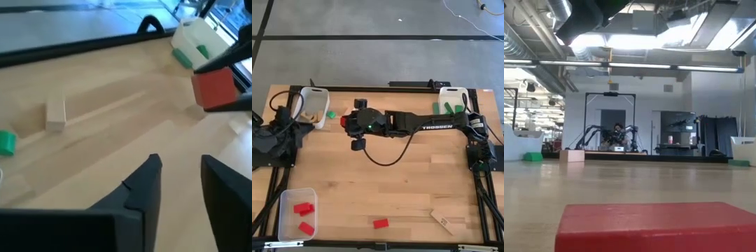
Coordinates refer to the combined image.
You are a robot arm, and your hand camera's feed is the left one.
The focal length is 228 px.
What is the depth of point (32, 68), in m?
0.441
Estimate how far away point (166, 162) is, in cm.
46.8
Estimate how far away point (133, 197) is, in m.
0.066
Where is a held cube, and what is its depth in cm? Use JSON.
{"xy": [215, 88], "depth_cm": 19.8}
